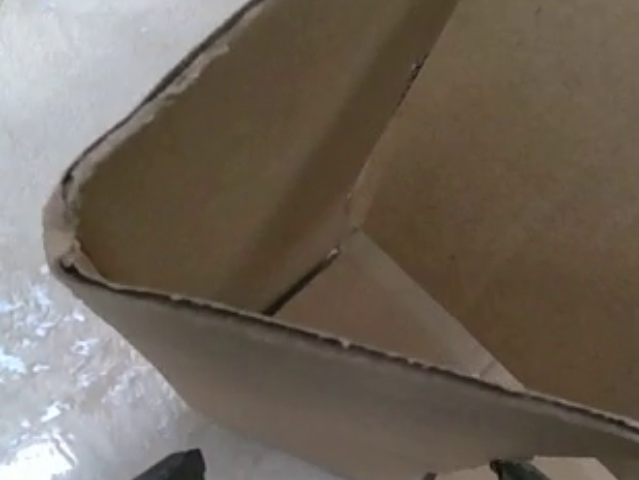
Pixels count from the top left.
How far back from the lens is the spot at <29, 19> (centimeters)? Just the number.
25.2
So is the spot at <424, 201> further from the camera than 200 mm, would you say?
Nope.
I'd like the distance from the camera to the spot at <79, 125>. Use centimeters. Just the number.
24.7
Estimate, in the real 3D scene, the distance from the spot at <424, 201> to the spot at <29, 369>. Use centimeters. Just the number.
15.8
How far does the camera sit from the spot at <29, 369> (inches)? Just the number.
9.0
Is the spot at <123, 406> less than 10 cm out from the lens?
Nope.
